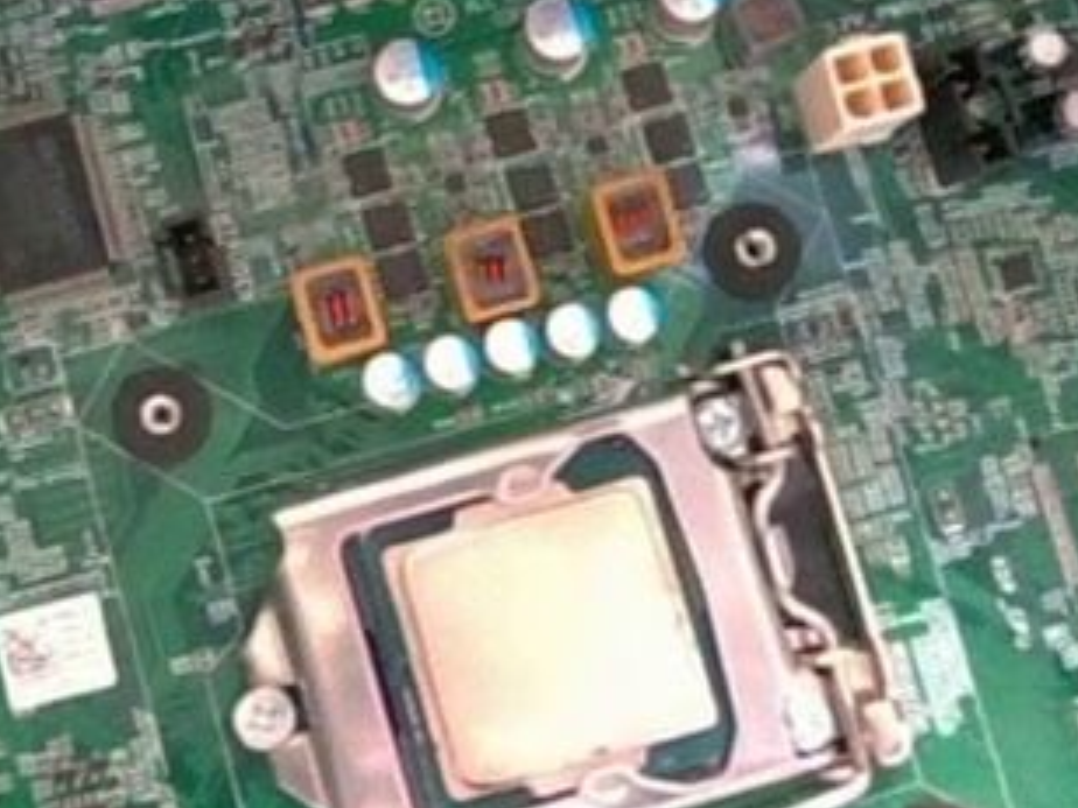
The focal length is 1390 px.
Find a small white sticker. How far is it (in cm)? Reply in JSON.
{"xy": [57, 655], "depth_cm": 16.5}
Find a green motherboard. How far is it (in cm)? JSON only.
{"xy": [113, 61], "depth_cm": 17.2}
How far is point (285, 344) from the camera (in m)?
0.169
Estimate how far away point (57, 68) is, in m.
0.172
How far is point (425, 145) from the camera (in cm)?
17.1
